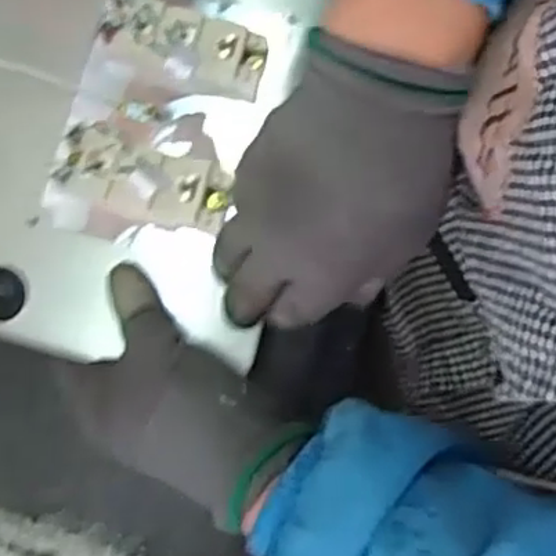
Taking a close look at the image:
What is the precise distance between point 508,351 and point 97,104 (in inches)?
10.90

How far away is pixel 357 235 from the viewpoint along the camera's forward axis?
0.338 metres

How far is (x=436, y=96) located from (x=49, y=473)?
316mm

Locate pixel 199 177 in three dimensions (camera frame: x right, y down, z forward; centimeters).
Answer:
(-4.1, -5.3, 42.0)

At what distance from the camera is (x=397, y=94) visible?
31.1 centimetres

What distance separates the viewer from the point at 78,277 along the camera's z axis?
44.9cm

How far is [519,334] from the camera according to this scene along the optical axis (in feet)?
0.863

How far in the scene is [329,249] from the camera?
1.127 feet

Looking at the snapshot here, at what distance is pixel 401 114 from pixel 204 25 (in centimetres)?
16.0

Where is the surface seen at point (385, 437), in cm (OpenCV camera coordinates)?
(4.5, 6.5, 37.1)

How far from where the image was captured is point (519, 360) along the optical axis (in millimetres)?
262

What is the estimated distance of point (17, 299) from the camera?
1.447ft

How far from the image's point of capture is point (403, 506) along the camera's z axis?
14.46 inches

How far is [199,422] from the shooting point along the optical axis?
38.1 centimetres

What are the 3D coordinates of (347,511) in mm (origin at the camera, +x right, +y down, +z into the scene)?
(27, 91, 355)
